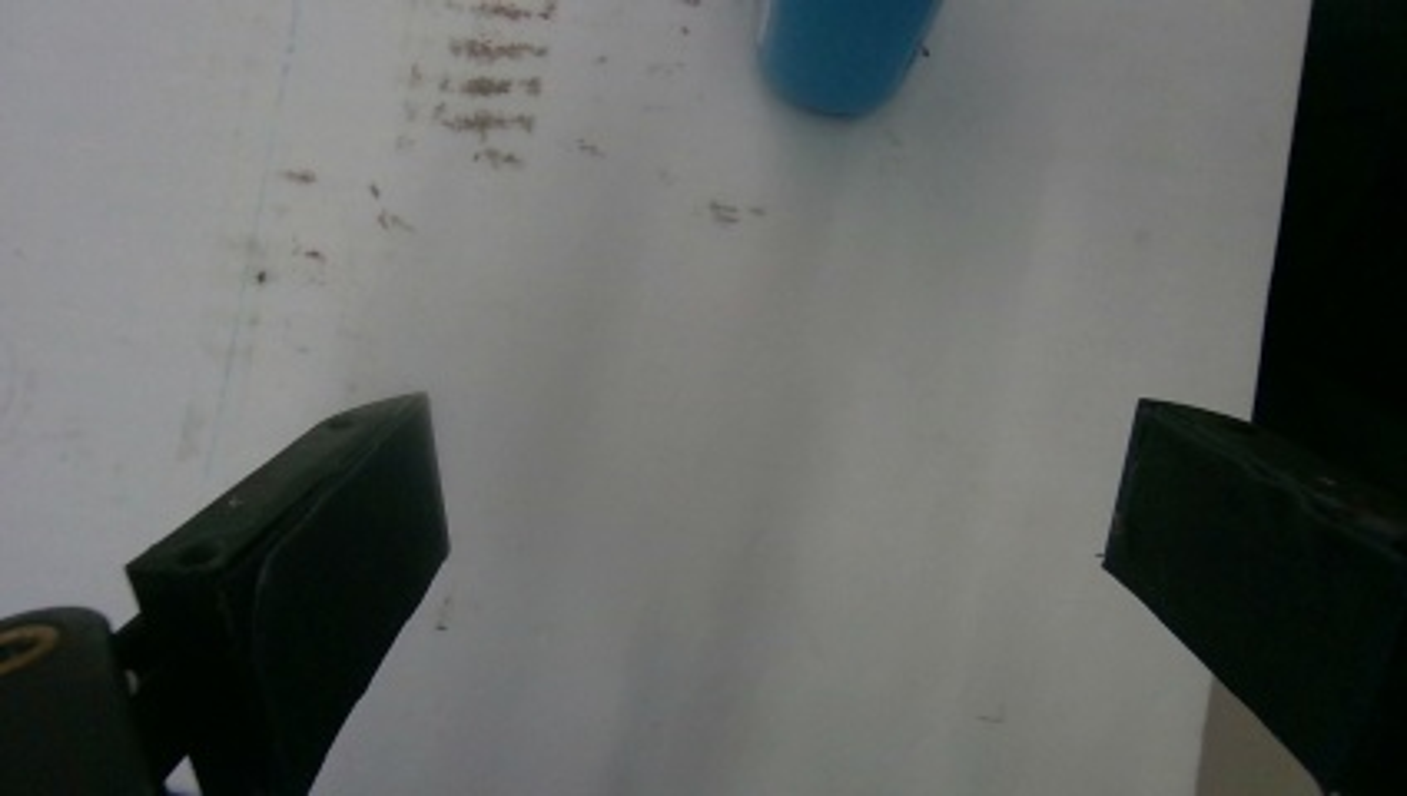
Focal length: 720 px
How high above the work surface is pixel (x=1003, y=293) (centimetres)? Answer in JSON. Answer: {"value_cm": 0.0}
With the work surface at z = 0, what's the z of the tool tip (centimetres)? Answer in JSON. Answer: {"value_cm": 9.5}
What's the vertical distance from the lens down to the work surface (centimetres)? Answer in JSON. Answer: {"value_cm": 20.9}
